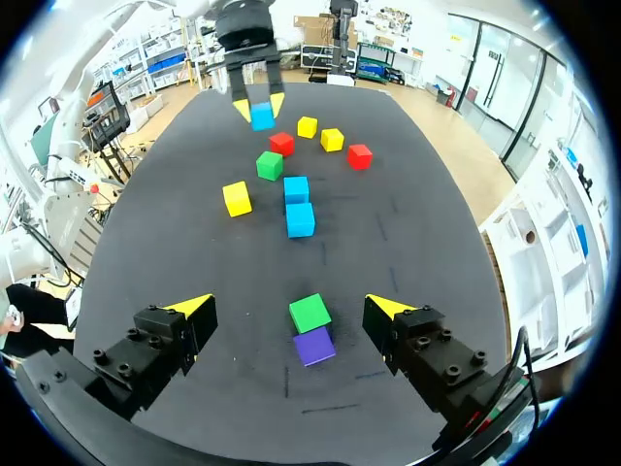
From the purple cube at x=315, y=346 to the surface at x=450, y=99 it is 502.2 cm.
The surface at x=450, y=99 appears at a camera distance of 278.3 cm.
Between the surface at x=339, y=145 and the surface at x=219, y=206, the distance is 22.8 cm.
